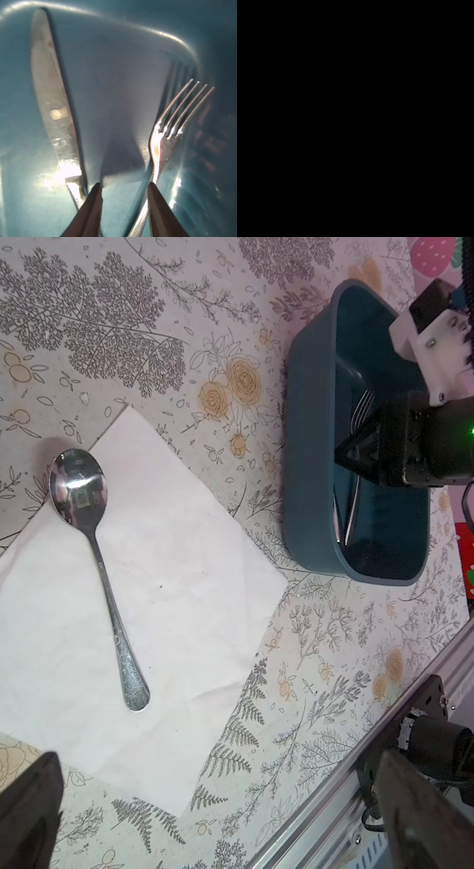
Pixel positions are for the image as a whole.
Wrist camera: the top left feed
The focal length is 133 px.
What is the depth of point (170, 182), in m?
0.11
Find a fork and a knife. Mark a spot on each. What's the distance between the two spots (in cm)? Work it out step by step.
Fork: pixel (169, 131), depth ≈ 9.8 cm
Knife: pixel (52, 98), depth ≈ 8.3 cm
Offset in the image plane ≈ 8.0 cm
Depth offset = 9.8 − 8.3 = 1.5 cm
Total distance = √(offset in the image plane² + depth offset²) = √(8.0² + 1.5²) = 8.1 cm
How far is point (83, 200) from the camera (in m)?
0.10
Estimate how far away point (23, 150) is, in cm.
9.0
